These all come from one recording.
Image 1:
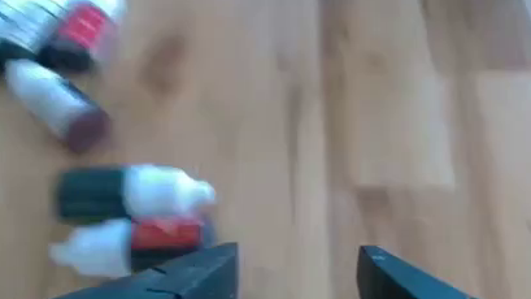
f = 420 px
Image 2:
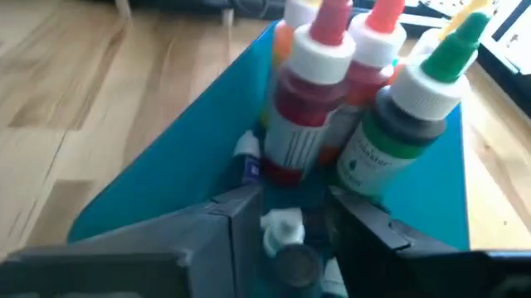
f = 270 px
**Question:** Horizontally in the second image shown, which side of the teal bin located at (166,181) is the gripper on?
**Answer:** right

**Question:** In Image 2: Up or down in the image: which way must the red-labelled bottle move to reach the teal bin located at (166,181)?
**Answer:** down

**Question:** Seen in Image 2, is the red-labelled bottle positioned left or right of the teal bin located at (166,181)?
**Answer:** right

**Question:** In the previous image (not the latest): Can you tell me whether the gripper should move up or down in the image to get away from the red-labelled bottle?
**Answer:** down

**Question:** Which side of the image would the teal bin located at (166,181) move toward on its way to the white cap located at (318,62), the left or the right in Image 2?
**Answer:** right

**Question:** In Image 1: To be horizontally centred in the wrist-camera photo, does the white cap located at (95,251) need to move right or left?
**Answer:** right

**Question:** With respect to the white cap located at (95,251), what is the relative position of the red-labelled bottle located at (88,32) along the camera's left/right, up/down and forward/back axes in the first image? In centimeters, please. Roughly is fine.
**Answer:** 2cm to the left, 8cm up, 4cm forward

